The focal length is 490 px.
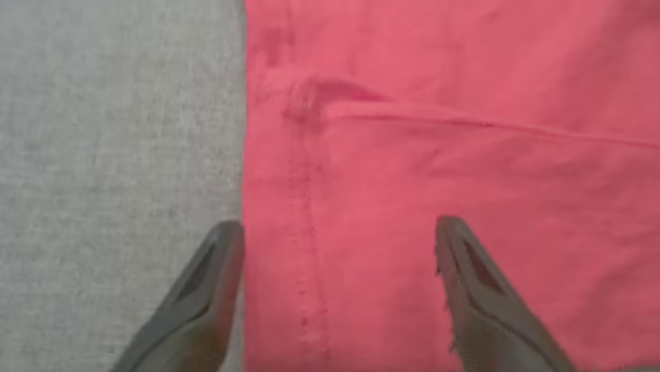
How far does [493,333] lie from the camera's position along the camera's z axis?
78mm

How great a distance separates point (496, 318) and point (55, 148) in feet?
0.405

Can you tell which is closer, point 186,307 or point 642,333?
point 186,307

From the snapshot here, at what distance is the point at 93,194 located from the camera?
13.1 cm

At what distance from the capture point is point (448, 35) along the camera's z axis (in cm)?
18.2

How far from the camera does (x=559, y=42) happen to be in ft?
0.608

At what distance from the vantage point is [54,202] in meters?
0.128

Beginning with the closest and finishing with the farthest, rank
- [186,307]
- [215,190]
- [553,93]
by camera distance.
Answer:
[186,307], [215,190], [553,93]

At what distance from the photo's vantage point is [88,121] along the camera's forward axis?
5.61 inches

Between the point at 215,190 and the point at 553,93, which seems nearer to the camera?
the point at 215,190

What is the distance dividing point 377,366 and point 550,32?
0.149m

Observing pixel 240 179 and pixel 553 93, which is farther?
pixel 553 93

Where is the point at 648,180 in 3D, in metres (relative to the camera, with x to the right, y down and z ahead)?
(0.100, -0.002, 0.150)

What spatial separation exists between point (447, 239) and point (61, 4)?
154mm

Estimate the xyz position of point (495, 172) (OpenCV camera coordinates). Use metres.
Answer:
(0.049, -0.004, 0.143)

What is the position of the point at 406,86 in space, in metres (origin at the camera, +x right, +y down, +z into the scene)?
(0.025, -0.033, 0.163)

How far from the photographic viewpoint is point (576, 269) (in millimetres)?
134

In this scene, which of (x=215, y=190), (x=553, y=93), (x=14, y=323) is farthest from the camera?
(x=553, y=93)

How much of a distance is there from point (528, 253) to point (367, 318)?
2.02 inches

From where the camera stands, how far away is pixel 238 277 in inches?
3.76

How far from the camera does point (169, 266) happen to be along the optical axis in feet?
0.410

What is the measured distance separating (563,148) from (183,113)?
4.61 inches

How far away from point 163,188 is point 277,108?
39mm
